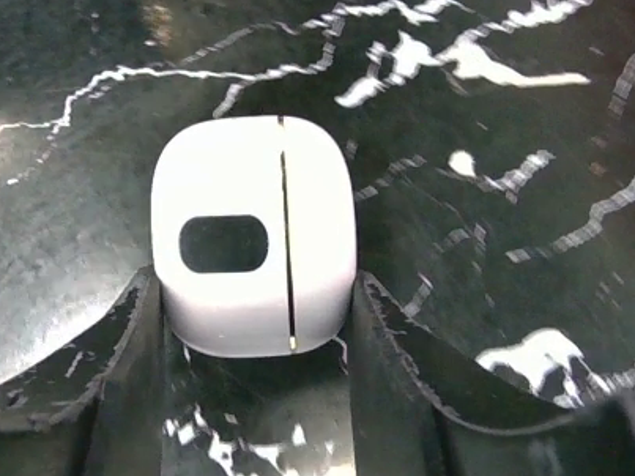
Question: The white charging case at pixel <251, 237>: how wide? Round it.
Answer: It's about 4 centimeters across.

